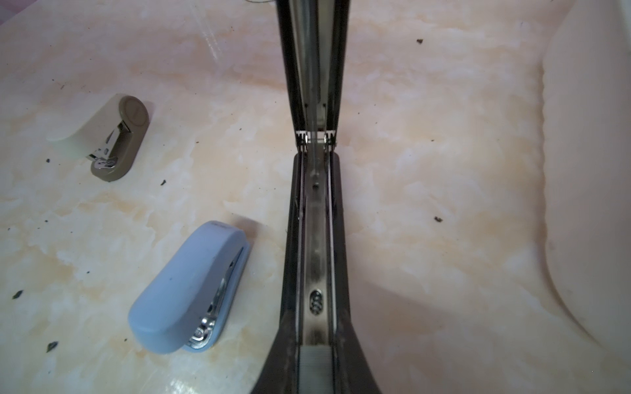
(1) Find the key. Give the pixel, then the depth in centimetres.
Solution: Not in this picture
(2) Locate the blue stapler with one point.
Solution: [189, 290]
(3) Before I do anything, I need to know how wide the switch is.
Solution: Not visible
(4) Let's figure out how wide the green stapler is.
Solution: Green stapler not visible
